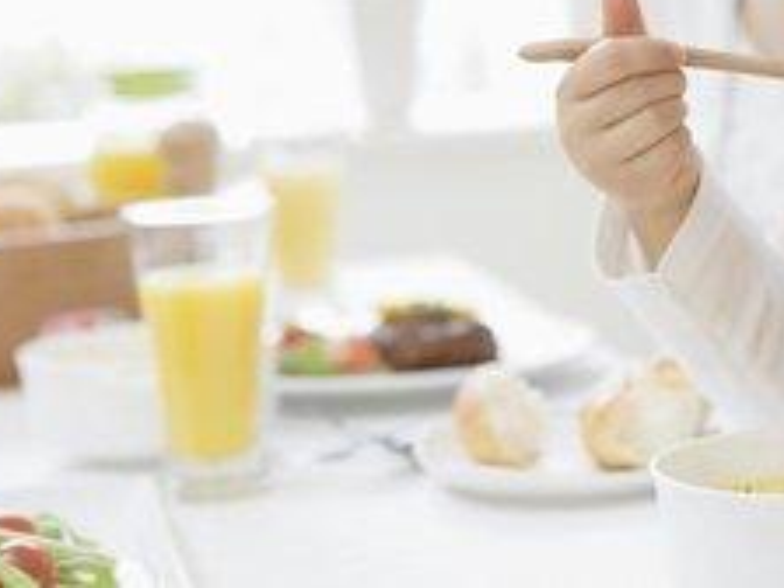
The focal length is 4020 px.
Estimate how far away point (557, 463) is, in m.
1.593
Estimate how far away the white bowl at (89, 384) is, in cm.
174.0
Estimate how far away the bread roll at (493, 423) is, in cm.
164.2
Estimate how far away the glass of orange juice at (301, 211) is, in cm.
226.2
